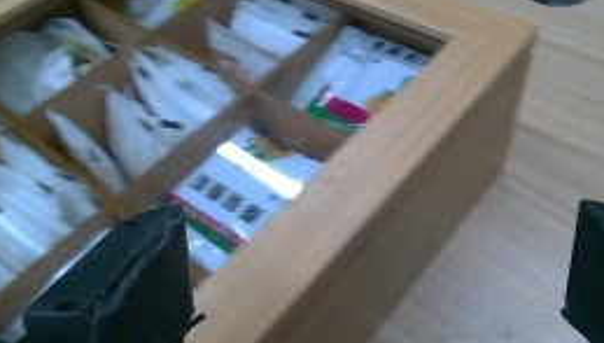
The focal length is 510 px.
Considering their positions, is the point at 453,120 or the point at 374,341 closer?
the point at 453,120

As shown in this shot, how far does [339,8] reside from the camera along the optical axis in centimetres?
23.1

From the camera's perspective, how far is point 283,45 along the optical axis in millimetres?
232

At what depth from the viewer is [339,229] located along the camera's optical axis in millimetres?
143

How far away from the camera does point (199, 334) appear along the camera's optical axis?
12.9cm

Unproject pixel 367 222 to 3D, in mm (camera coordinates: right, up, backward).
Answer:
(19, -15, -146)

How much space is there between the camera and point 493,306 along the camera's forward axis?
0.680 feet

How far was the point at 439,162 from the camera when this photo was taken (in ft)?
0.562

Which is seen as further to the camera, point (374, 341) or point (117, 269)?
point (374, 341)

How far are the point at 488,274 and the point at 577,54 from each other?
0.162 metres

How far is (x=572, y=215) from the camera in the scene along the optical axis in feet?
0.749

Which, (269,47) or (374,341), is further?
(269,47)

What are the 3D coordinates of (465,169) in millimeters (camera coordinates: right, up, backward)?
(66, 1, -199)

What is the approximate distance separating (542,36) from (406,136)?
7.90 inches

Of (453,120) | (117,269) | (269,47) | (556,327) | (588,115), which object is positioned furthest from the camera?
(588,115)

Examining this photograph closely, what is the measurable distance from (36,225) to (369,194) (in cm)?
11.7

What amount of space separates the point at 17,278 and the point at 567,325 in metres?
0.203

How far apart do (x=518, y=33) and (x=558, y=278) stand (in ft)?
0.345

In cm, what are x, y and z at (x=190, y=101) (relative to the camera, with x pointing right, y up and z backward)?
(-4.3, 2.7, -20.2)

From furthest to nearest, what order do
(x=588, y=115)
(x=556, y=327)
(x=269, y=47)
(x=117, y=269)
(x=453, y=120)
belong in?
(x=588, y=115) > (x=269, y=47) > (x=556, y=327) > (x=453, y=120) > (x=117, y=269)

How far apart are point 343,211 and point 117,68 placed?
0.447 ft

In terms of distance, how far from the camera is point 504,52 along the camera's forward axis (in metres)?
0.182

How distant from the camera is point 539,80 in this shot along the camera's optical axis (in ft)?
0.937
